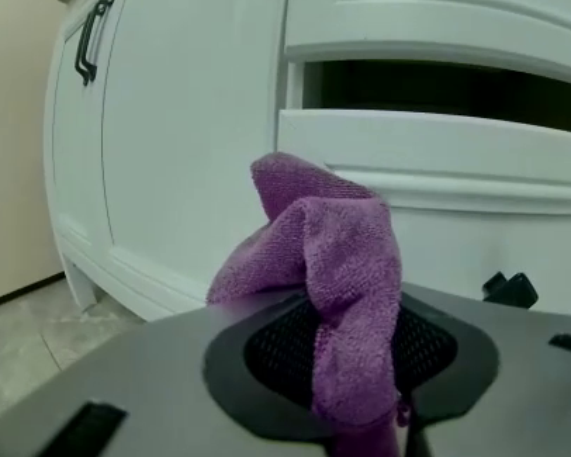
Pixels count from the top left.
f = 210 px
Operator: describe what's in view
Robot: A gripper holds a bunched-up purple cloth in front of a white cabinet with black handles and a dark opening, with some tiled floor at the left.
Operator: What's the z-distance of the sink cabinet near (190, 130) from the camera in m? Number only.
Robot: 0.144
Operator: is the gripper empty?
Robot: no, it's holding something
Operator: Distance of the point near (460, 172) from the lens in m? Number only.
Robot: 0.077
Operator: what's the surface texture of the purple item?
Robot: fuzzy, like terry cloth
